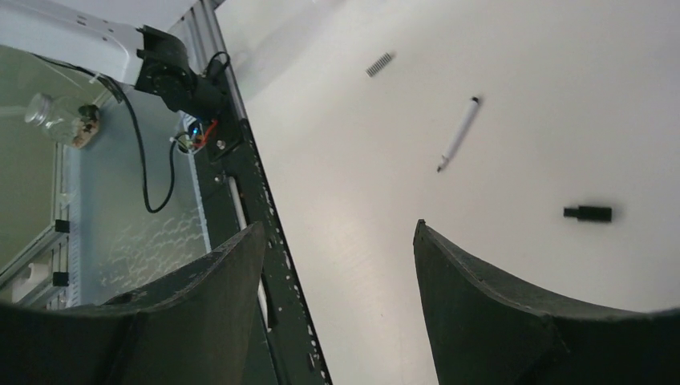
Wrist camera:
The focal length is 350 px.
Q1. From this vantage point, how far off is the small grey spring at 380,64? (in centimeters)
A1. 44.4 centimetres.

Q2. From this vantage point, how far off is the thin white stick pen at 459,135? (in centimeters)
A2. 36.6 centimetres.

Q3. From this vantage point, how far off is point 218,269? (in centimeters)
A3. 9.4 centimetres.

Q4. From this vantage point, how far off is point 105,39? (in centimeters)
A4. 41.9 centimetres.

Q5. From this vantage point, how far off is point 358,154? (in centimeters)
A5. 42.6 centimetres.

